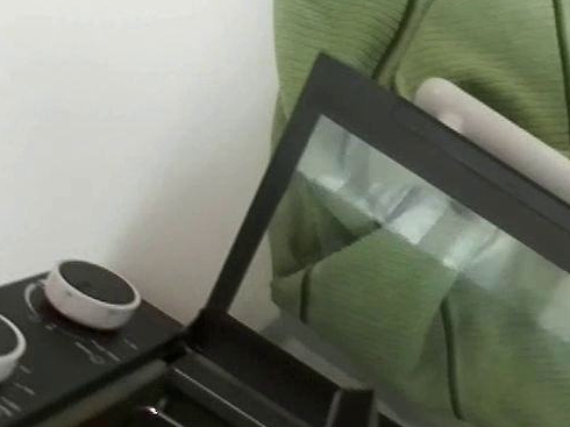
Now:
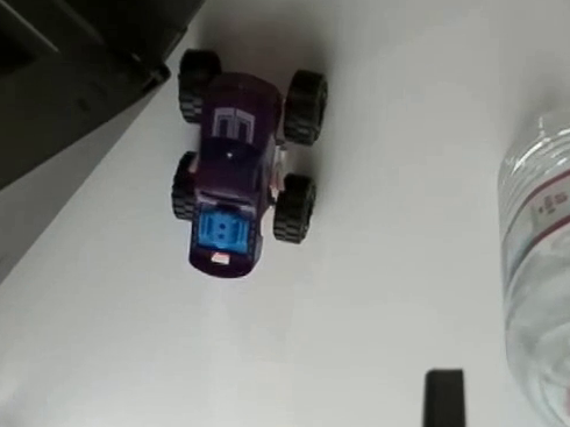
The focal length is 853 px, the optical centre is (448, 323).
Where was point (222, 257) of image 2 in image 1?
out of view
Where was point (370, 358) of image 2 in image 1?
out of view
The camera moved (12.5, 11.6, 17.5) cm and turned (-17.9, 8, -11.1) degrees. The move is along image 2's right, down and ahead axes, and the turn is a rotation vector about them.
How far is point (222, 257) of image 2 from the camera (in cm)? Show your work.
In image 1: out of view, so can't triangulate
Estimated depth ~ 34.4 cm
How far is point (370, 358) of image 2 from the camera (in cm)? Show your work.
In image 1: out of view, so can't triangulate
Estimated depth ~ 40.9 cm
